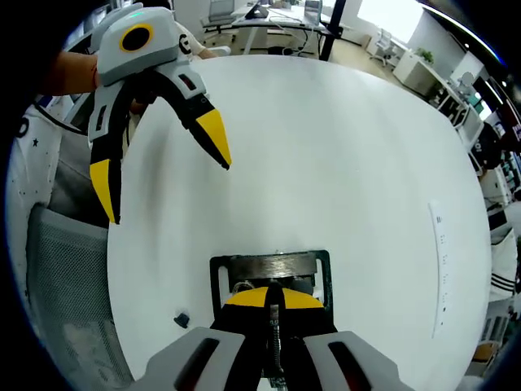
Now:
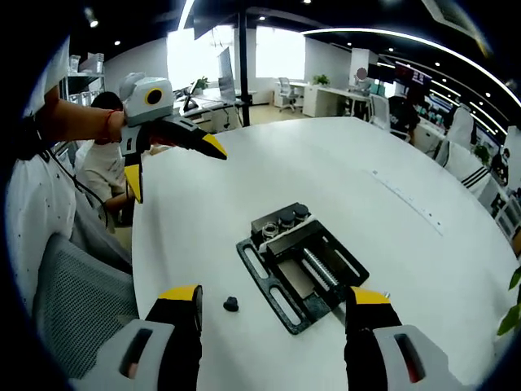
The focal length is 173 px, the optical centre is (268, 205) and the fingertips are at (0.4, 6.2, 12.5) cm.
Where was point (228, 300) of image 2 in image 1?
[180, 316]
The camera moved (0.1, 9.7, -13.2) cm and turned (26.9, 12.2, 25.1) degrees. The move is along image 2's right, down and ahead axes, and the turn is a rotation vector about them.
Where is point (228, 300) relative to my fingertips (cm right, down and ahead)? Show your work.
Match in image 1: (180, 316)
Lens distortion: too large to triangulate
Depth by eye ≈ 17.8 cm
Right of the camera ≈ -4.7 cm
Down from the camera ≈ 11.2 cm
From the fingertips = (right, down, depth) - fingertips = (-4.7, 11.2, 17.8) - (0.4, 6.2, 12.5) = (-5.1, 5.0, 5.3) cm
Between the fingers? no
